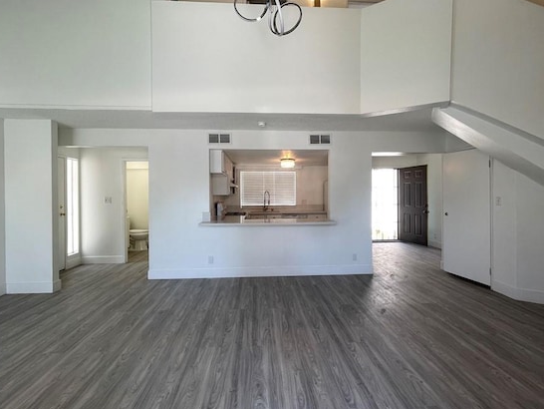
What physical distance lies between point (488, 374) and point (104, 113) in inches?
193

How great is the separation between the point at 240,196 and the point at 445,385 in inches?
253

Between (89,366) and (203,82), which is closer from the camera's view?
(89,366)

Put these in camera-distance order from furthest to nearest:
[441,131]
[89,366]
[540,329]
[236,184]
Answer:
1. [236,184]
2. [441,131]
3. [540,329]
4. [89,366]

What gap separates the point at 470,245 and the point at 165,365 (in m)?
4.53

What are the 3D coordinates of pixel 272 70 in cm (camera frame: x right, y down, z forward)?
(1, -174, 328)

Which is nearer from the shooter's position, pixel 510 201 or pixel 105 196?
pixel 510 201

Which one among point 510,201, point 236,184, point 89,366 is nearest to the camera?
point 89,366

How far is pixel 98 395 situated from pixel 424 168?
7721mm

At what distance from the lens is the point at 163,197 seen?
4.38 metres

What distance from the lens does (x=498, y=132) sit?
2.95 meters

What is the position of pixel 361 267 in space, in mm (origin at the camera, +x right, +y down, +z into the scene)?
(1559, 1091, 4613)

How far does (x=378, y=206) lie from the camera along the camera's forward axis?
8.17 m

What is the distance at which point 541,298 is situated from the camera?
341 cm

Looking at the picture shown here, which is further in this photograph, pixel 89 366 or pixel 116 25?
pixel 116 25

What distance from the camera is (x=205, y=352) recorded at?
2.41 meters

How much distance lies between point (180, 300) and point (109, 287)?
4.48ft

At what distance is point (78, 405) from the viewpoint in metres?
1.84

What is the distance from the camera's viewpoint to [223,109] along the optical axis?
334 centimetres

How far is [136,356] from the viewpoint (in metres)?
2.36

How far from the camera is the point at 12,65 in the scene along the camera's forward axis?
126 inches

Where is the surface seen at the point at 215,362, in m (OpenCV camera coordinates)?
(-0.47, 1.32, 2.27)

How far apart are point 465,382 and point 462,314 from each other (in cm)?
133
